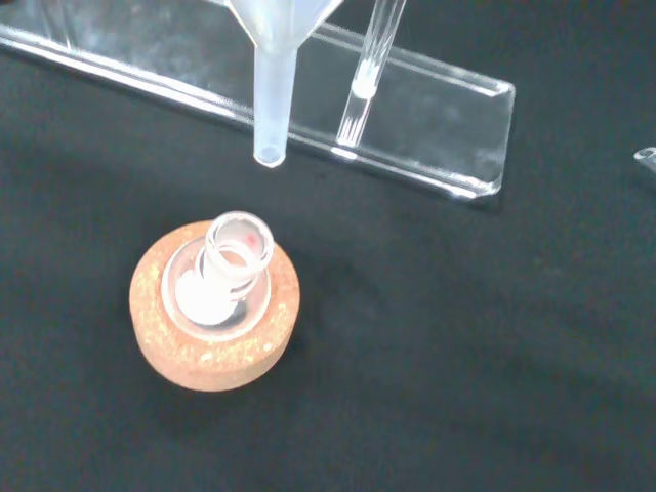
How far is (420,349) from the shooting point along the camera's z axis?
0.335m

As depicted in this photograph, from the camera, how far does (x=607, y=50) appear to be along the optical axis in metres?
0.491

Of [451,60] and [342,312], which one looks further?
[451,60]

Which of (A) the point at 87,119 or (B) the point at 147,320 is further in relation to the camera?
(A) the point at 87,119

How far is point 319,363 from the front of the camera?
32.0 centimetres

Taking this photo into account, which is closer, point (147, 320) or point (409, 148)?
point (147, 320)

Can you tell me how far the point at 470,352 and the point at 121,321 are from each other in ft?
0.599

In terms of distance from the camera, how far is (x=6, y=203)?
32.9cm

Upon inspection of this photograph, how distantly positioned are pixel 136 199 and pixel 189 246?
0.065m

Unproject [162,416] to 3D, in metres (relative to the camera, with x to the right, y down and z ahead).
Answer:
(-0.078, 0.079, 0.292)

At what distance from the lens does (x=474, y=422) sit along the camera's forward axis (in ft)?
1.050

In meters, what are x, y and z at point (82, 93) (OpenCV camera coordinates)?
(-0.147, -0.091, 0.374)

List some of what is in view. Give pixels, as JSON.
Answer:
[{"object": "funnel stem", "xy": [273, 104]}, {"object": "cork ring", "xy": [213, 353]}]

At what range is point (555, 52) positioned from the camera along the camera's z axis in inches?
18.84

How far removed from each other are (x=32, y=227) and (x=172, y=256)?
3.39 inches

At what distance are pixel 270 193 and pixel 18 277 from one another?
5.42 inches

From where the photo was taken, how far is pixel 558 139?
0.433 m

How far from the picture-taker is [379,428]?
12.17 inches
